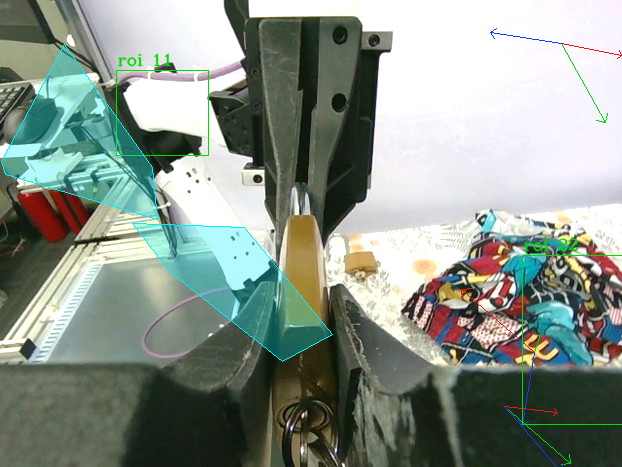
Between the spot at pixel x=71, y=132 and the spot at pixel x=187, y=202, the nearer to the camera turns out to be the spot at pixel x=187, y=202.
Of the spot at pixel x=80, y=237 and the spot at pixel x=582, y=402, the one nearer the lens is the spot at pixel x=582, y=402.
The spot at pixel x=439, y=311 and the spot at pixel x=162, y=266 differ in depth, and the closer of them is the spot at pixel x=439, y=311.
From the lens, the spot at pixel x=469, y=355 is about 583 mm away.
